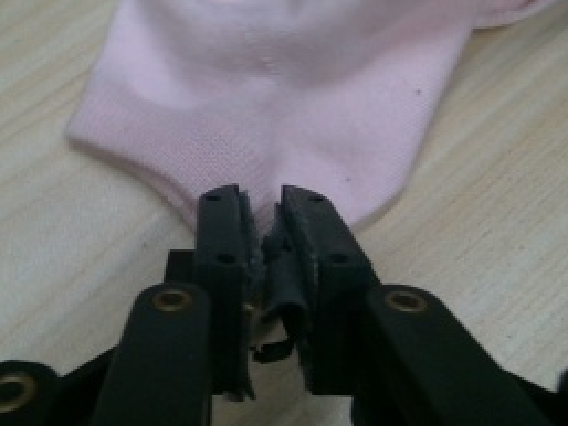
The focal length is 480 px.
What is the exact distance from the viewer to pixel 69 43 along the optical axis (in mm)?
125

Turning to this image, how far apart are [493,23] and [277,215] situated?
0.089 meters

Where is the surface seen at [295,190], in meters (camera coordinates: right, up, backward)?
(0.002, 0.004, -0.096)

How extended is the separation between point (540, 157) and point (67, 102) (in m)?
0.122

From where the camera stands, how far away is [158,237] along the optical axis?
11.3cm

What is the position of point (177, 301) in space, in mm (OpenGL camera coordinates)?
(-16, -13, -69)

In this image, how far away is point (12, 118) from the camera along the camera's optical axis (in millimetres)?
117

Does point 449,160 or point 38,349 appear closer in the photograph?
point 38,349

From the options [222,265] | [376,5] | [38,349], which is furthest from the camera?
[376,5]

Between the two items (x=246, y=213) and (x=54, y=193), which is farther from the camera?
(x=54, y=193)

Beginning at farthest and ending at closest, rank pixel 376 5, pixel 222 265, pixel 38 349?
pixel 376 5 → pixel 38 349 → pixel 222 265

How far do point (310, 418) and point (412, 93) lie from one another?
82 mm

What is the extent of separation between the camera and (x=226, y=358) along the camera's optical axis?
76mm

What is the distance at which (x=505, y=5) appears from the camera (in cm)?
13.9

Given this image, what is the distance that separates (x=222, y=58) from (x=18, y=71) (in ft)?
0.182

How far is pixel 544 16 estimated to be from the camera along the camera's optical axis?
0.468ft

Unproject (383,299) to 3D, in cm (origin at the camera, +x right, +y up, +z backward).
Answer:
(1.4, -1.3, -7.3)

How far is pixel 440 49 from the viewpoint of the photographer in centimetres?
13.1

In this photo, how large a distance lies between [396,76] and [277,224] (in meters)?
0.058

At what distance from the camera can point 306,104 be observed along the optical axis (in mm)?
124

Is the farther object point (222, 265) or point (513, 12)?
point (513, 12)

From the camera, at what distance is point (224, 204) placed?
0.293 ft

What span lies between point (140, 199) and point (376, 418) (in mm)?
72
